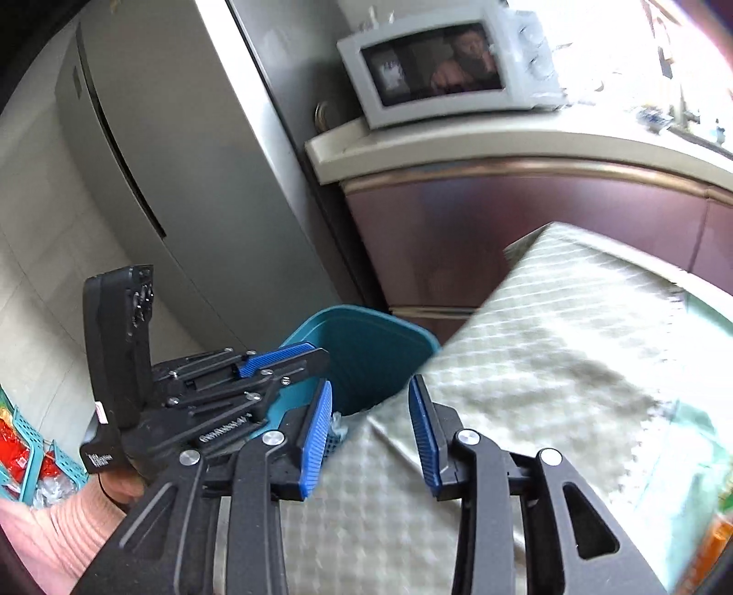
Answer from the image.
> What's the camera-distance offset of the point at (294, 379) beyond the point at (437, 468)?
3.8 in
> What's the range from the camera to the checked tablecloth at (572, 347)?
6.0 in
